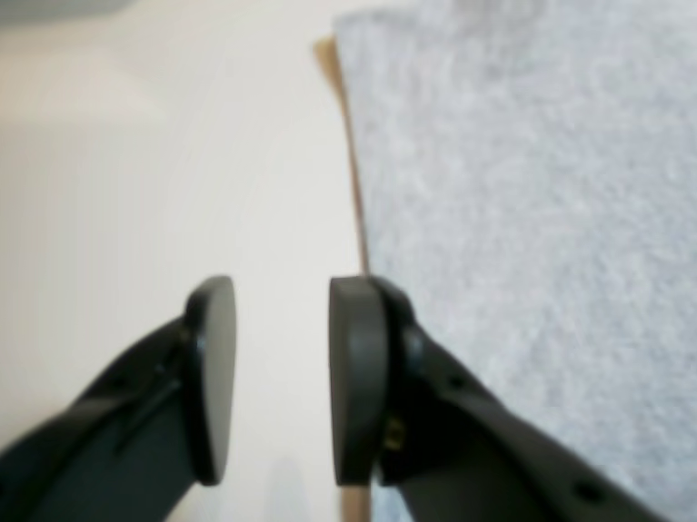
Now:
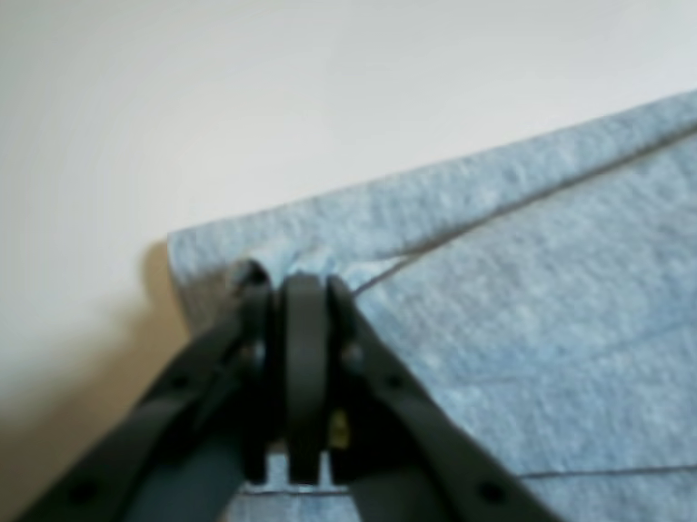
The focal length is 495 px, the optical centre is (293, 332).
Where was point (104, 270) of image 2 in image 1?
[304, 271]
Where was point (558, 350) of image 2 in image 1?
[659, 350]
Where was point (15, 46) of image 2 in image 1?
[281, 136]
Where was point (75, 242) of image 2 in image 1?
[288, 251]
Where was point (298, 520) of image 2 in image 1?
hidden
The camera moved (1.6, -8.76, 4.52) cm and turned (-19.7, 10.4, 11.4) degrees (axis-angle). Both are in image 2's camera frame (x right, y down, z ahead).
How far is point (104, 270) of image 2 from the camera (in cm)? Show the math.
In image 1: (304, 271)
Lens distortion: small
Without the rotation = (304, 271) rotated by (19.7, -10.4, -11.4) degrees = (177, 89)
Disparity in y = 89 - 270 = -181 px
Pixels from centre = 89 - 332 = -243 px
Depth = (focal length * move down - pixels from centre * move ahead) / disparity = (495 * (-8.76) - (-243) * 4.52) / (-181) = (-4336.2 - (-1098.36)) / (-181) = -3237.84 / (-181) = 17.9 cm
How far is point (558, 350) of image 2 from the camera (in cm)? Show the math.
In image 1: (659, 350)
Lens distortion: small
Without the rotation = (659, 350) rotated by (19.7, -10.4, -11.4) degrees = (535, 120)
Disparity in y = 120 - 350 = -230 px
Pixels from centre = 120 - 332 = -212 px
Depth = (focal length * move down - pixels from centre * move ahead) / disparity = (495 * (-8.76) - (-212) * 4.52) / (-230) = (-4336.2 - (-958.24)) / (-230) = -3377.96 / (-230) = 14.7 cm
